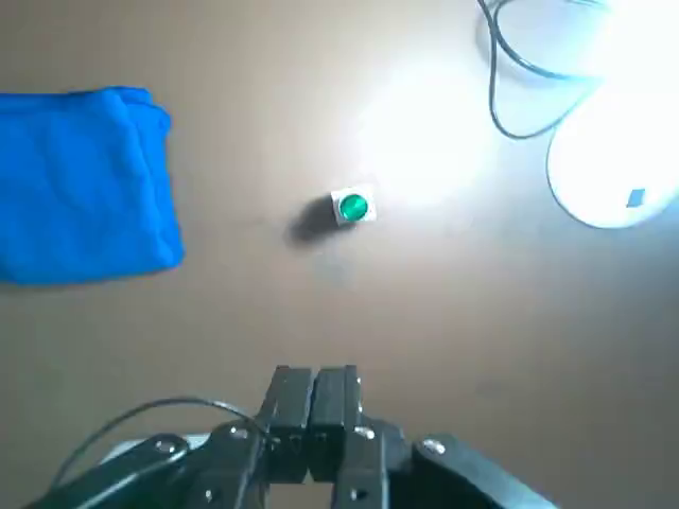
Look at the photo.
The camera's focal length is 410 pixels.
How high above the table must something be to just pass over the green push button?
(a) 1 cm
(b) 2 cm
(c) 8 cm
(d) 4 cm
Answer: c
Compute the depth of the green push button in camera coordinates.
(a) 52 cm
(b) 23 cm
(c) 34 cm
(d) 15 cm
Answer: c
